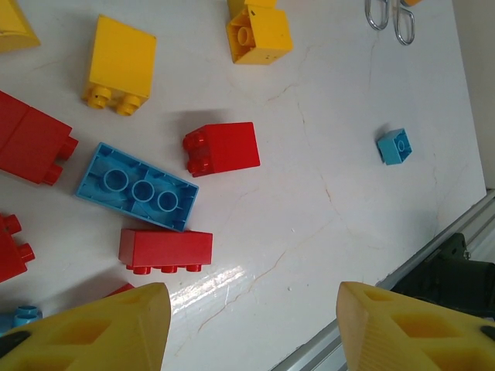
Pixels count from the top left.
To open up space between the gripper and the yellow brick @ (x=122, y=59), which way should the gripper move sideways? right
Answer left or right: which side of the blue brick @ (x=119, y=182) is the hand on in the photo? right
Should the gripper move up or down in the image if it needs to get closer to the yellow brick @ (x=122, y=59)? up
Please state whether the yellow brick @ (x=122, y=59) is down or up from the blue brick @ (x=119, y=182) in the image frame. up
